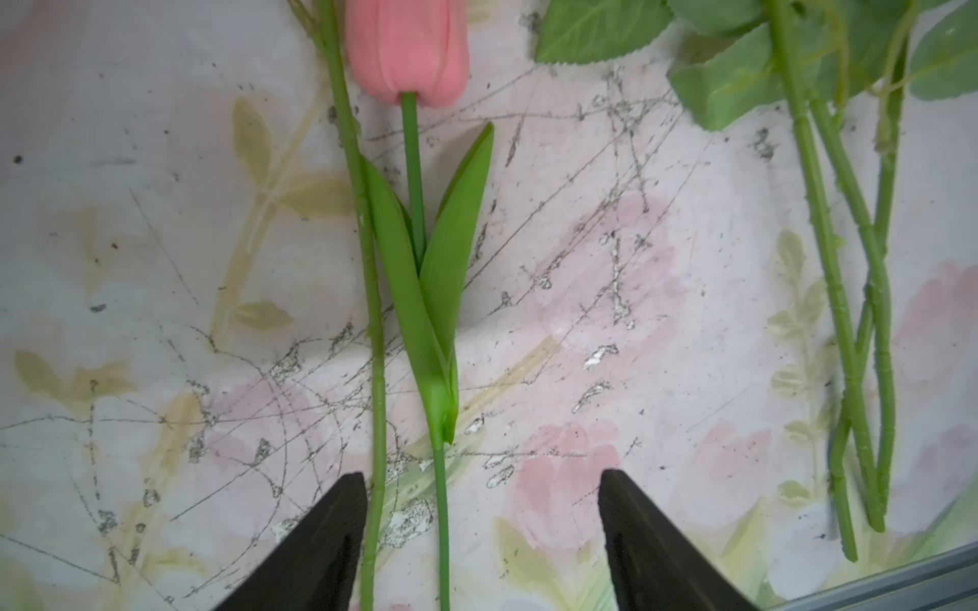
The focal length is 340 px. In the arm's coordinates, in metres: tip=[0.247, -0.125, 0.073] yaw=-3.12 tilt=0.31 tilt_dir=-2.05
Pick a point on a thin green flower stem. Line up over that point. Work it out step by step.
Thin green flower stem: pixel (782, 34)
Where the gripper would land: (462, 389)
Gap right in the image ≈ 0.106 m
Gap up in the image ≈ 0.126 m
Image right, in the arm's axes = (cos(yaw), sin(yaw)) = (cos(-3.12), sin(-3.12)) = (-1.000, -0.022)
Image up, in the arm's axes = (-sin(yaw), cos(yaw)) = (0.022, -1.000)
Move = gap right × image right + gap up × image up = 0.106 × (-1.000, -0.022) + 0.126 × (0.022, -1.000) = (-0.103, -0.128) m
New position = tip + move = (0.247, -0.125) + (-0.103, -0.128) = (0.144, -0.253) m
Distance to move = √((-0.103)² + (-0.128)²) = 0.164 m
Lined up already (within 0.02 m)? 0.164 ≥ 0.02, so no
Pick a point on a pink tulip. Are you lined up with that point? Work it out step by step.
Pink tulip: pixel (405, 36)
Where the gripper would land: (462, 389)
Gap right in the image ≈ -0.018 m
Gap up in the image ≈ 0.113 m
Image right, in the arm's axes = (cos(yaw), sin(yaw)) = (cos(-3.12), sin(-3.12)) = (-1.000, -0.022)
Image up, in the arm's axes = (-sin(yaw), cos(yaw)) = (0.022, -1.000)
Move = gap right × image right + gap up × image up = -0.018 × (-1.000, -0.022) + 0.113 × (0.022, -1.000) = (0.020, -0.113) m
New position = tip + move = (0.247, -0.125) + (0.020, -0.113) = (0.267, -0.238) m
Distance to move = √(0.020² + (-0.113)²) = 0.115 m
Lined up (within 0.02 m)? 0.115 ≥ 0.02, so no
